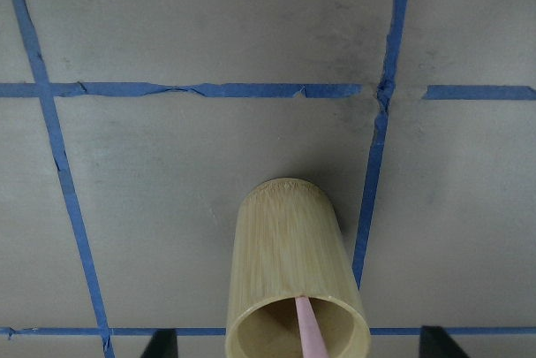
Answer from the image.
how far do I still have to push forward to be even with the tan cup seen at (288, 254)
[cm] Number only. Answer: 7.5
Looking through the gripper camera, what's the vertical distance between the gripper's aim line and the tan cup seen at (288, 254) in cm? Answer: up by 1.5
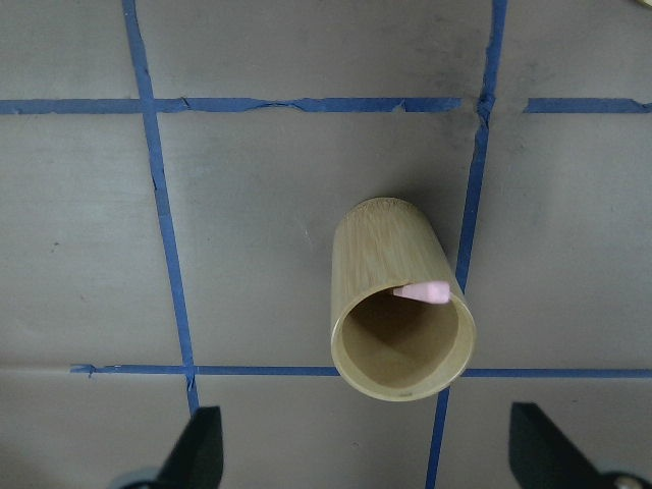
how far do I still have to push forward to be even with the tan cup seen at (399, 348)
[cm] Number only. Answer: 15.1
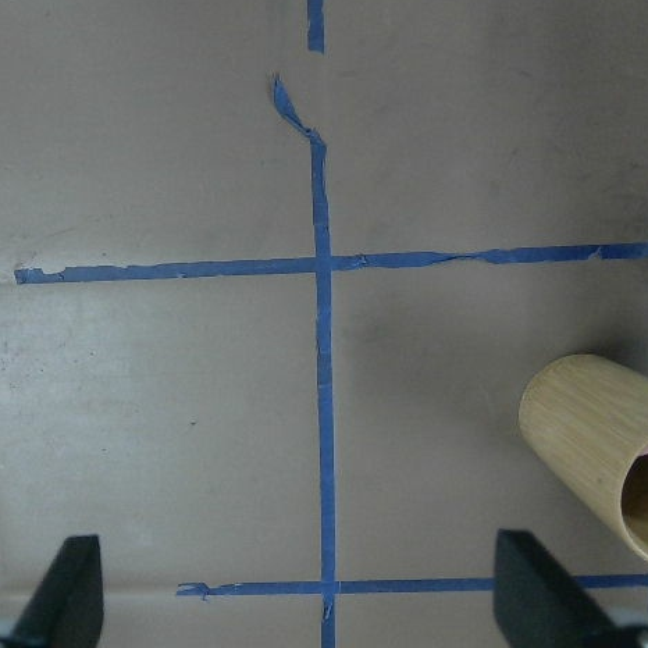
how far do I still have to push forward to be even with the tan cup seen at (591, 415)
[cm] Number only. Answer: 19.5
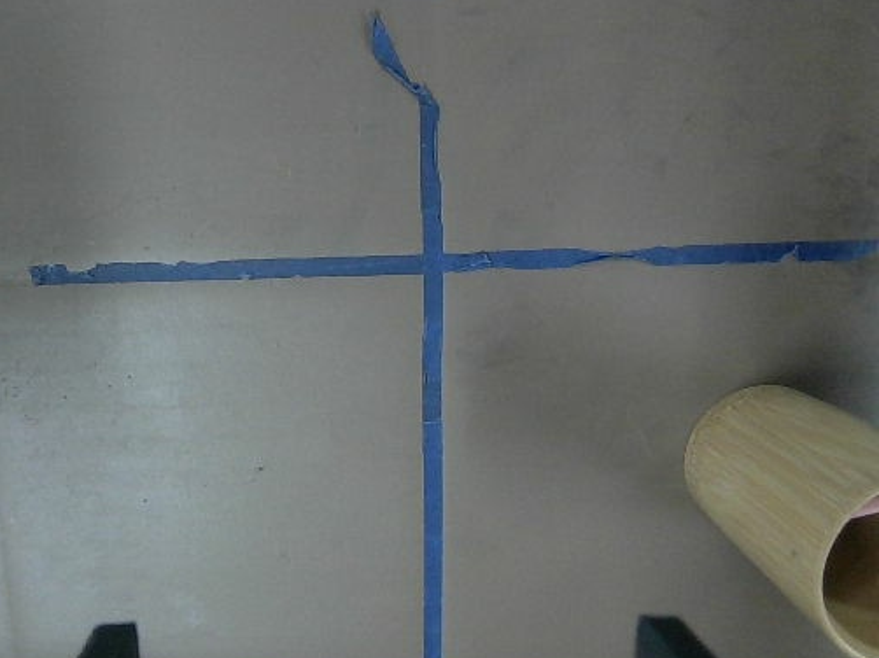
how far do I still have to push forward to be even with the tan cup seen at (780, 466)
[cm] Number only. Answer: 18.3
